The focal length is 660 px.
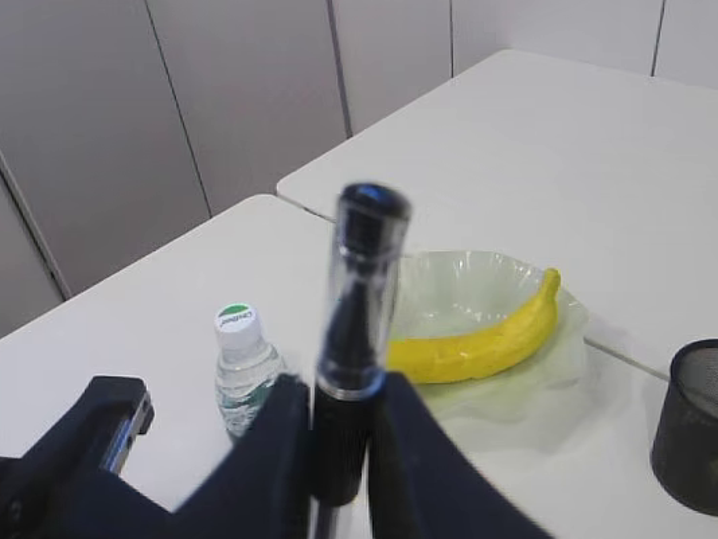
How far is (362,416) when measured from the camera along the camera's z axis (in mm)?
109

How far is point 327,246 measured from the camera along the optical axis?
2.714ft

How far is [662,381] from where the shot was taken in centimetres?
60.3

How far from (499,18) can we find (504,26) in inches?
0.72

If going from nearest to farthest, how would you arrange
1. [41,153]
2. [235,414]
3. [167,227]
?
[235,414] → [41,153] → [167,227]

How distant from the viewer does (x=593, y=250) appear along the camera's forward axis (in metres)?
0.763

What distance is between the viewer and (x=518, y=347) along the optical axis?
0.611 m

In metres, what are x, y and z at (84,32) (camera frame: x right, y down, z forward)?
(-0.515, -0.443, 1.221)

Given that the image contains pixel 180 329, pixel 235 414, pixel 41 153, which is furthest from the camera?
pixel 41 153

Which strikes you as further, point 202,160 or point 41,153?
point 202,160

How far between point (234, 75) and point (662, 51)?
2.894 ft

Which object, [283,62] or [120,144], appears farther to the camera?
[283,62]

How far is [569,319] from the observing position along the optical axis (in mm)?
619

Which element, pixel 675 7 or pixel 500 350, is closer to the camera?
pixel 500 350

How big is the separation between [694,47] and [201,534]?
46.13 inches

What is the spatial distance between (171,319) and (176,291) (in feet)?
0.168

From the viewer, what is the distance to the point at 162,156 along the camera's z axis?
1451 mm

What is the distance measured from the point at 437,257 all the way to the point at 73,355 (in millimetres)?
410

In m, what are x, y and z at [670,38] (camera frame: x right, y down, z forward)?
(0.494, -0.368, 1.061)

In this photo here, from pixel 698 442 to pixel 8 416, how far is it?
61.5cm

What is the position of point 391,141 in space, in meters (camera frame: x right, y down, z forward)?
(0.052, -0.202, 1.039)

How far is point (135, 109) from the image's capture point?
4.456 feet

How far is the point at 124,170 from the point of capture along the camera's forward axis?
4.528 feet
